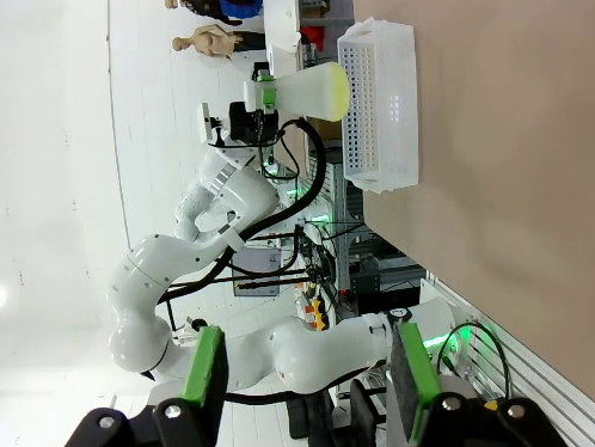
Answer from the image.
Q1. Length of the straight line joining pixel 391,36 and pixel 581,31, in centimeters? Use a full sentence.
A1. The 3D distance between pixel 391,36 and pixel 581,31 comes to 36.4 centimetres.

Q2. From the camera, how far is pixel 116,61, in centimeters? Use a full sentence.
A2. Looking through the camera, pixel 116,61 is about 438.2 centimetres away.

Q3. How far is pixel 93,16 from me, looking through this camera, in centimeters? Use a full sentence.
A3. The camera sees pixel 93,16 at a depth of 414.9 centimetres.

